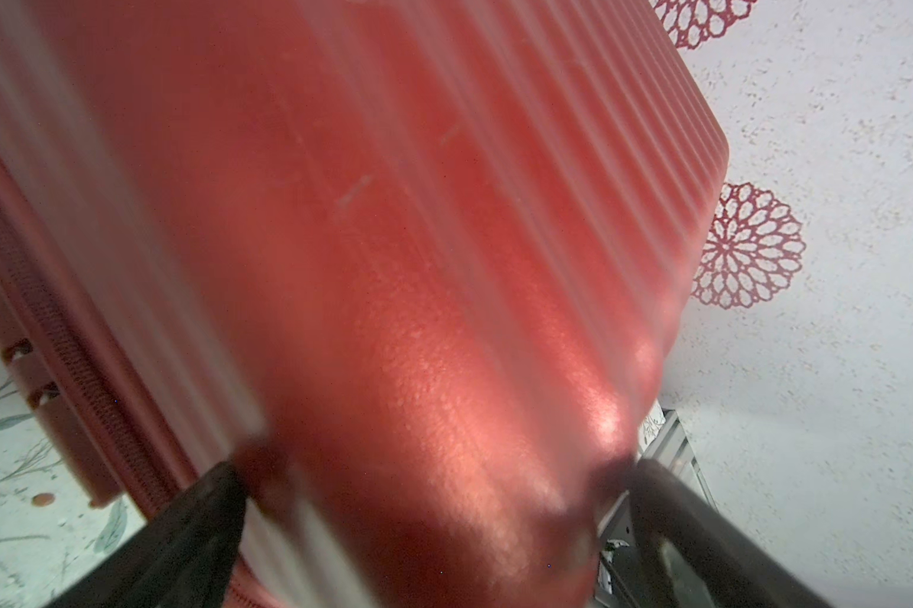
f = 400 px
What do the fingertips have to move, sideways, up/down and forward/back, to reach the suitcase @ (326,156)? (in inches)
left: 1 in, up: 3 in, forward: 0 in
